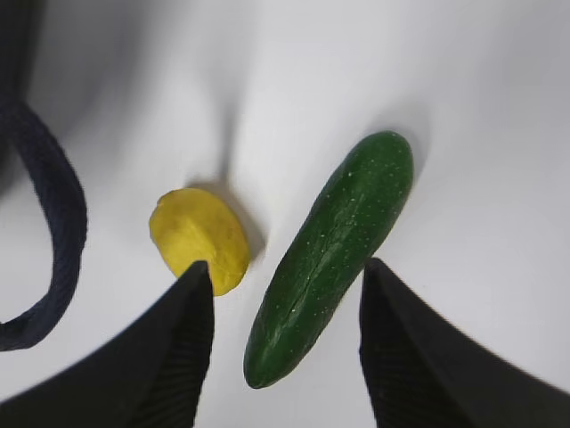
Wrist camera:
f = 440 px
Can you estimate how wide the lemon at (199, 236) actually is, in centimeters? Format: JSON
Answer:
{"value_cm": 4.9}
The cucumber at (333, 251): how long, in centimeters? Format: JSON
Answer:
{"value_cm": 16.8}
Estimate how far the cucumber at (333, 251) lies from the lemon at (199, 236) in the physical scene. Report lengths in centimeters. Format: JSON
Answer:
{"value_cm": 7.4}
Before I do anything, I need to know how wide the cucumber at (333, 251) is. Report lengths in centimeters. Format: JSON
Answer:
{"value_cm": 4.0}
